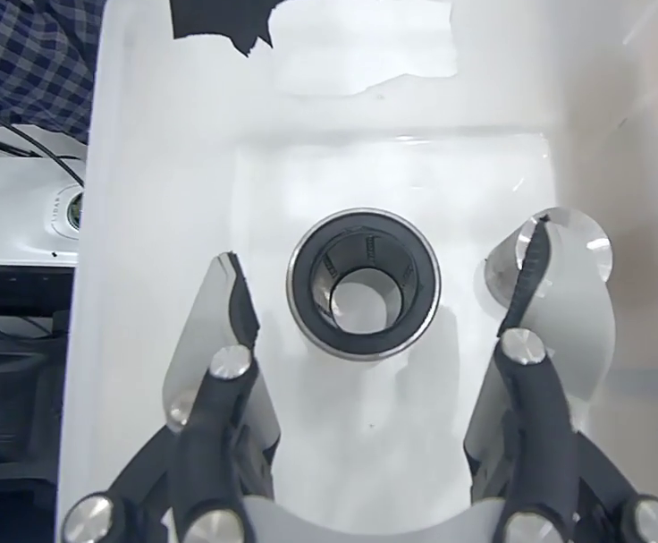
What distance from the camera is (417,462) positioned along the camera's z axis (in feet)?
0.635

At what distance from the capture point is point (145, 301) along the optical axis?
0.507 feet

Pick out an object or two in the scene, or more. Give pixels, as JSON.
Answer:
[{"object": "black ring", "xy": [363, 342]}]

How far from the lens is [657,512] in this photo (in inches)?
2.44

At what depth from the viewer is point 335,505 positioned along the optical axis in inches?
7.67

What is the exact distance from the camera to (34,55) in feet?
1.451

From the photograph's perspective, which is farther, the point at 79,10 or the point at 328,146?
the point at 79,10

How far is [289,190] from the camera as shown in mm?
223

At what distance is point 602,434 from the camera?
7.02 inches

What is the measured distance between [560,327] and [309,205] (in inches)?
5.96

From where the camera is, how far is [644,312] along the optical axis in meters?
0.147

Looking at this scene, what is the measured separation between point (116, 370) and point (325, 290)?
2.88 inches

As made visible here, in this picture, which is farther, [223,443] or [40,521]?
[40,521]

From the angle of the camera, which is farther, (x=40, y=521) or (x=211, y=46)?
(x=40, y=521)

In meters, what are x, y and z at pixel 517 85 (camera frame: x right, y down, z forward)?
(0.084, -0.084, 0.178)

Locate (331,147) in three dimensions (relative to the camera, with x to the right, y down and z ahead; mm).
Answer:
(0, -65, 225)

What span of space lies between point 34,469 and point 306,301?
1.831ft

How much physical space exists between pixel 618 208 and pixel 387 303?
0.111 metres
